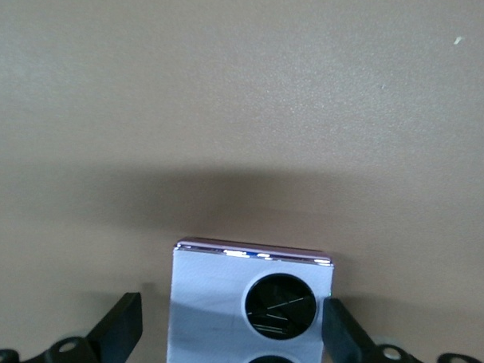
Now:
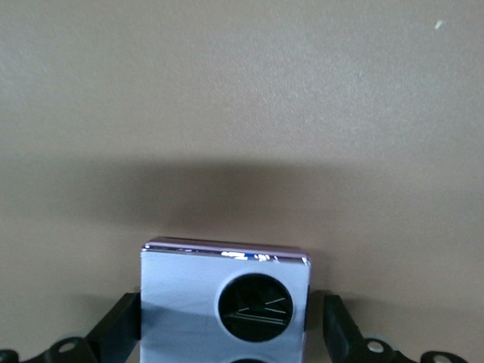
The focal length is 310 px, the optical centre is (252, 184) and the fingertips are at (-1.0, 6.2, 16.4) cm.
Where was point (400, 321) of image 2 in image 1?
[419, 321]
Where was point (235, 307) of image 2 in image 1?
[261, 306]
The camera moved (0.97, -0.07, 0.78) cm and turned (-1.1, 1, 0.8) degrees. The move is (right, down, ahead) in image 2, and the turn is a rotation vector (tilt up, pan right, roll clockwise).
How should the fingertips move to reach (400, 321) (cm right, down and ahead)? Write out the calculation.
Same point in image 1: (419, 321)
Lens distortion: small
With the camera's turn undone = (419, 321) rotated by (1.1, -1, -0.8) degrees = (413, 310)
Parallax in x = 413 - 400 = 13 px
Pixels from centre = 413 - 252 = 161 px
Depth = (focal length * move right - pixels from centre * move ahead) / parallax = (310 * 0.97 - 161 * 0.78) / 13 = (300.7 - 125.58) / 13 = 175.12 / 13 = 13.5 cm
Right of the camera = (x - centre x) * depth / focal length = (400 - 252) * 13.5 / 310 = 6.4 cm
Down from the camera = (y - centre y) * depth / focal length = (321 - 184) * 13.5 / 310 = 6.0 cm
Offset = (right, down, depth) - fingertips = (6.4, 6.0, 13.5) - (-1.0, 6.2, 16.4) = (7.4, -0.2, -2.9) cm
If I closed now, would that point be between the fingertips? no
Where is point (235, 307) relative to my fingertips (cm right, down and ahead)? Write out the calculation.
Same point in image 1: (261, 306)
Lens distortion: small
With the camera's turn undone = (261, 306) rotated by (1.1, -1, -0.8) degrees = (257, 299)
Parallax in x = 257 - 235 = 22 px
Pixels from centre = 257 - 252 = 5 px
Depth = (focal length * move right - pixels from centre * move ahead) / parallax = (310 * 0.97 - 5 * 0.78) / 22 = (300.7 - 3.9) / 22 = 296.8 / 22 = 13.5 cm
Right of the camera = (x - centre x) * depth / focal length = (235 - 252) * 13.5 / 310 = -0.7 cm
Down from the camera = (y - centre y) * depth / focal length = (307 - 184) * 13.5 / 310 = 5.4 cm
Offset = (right, down, depth) - fingertips = (-0.7, 5.4, 13.5) - (-1.0, 6.2, 16.4) = (0.3, -0.8, -2.9) cm
If I closed now, would that point be between the fingertips? maybe
